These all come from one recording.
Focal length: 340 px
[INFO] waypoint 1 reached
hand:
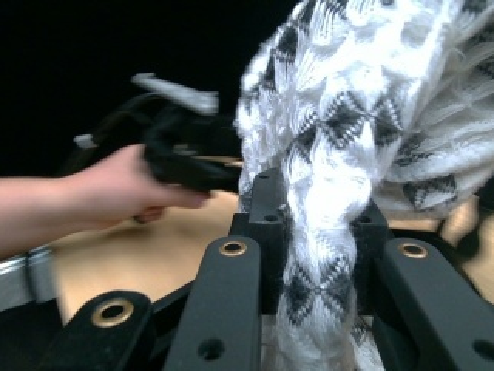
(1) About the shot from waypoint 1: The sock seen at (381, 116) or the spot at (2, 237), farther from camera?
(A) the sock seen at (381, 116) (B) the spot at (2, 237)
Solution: (B)
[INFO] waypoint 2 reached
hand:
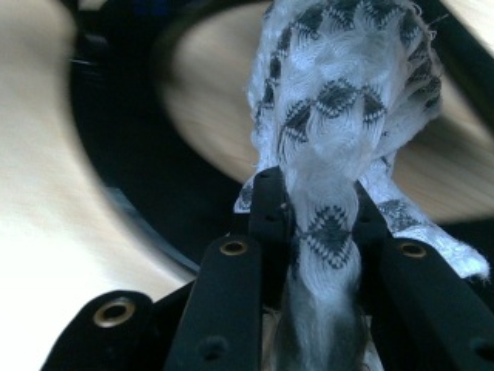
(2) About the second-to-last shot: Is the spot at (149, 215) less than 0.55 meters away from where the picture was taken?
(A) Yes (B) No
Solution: (A)
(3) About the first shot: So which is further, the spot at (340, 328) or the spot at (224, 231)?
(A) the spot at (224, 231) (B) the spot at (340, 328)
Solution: (A)
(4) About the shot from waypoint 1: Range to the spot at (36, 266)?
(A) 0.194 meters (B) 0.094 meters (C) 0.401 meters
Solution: (C)
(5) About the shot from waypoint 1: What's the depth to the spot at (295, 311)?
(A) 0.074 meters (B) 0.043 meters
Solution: (A)
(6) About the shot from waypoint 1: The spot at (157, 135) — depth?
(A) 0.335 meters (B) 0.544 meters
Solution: (A)
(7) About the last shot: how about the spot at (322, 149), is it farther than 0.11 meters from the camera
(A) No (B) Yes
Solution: (A)
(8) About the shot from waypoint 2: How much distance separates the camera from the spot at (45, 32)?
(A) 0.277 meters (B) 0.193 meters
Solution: (B)
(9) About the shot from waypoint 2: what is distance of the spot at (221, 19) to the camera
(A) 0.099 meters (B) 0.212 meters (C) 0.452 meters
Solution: (B)
